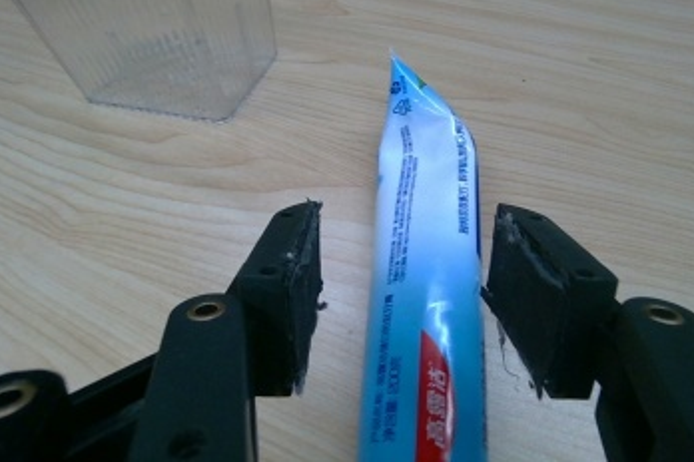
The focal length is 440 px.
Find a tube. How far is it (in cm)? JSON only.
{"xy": [427, 243], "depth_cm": 15.3}
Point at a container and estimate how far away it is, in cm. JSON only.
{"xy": [148, 44], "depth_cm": 21.5}
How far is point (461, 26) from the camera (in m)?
0.307
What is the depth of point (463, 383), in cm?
12.3
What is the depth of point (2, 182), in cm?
22.6
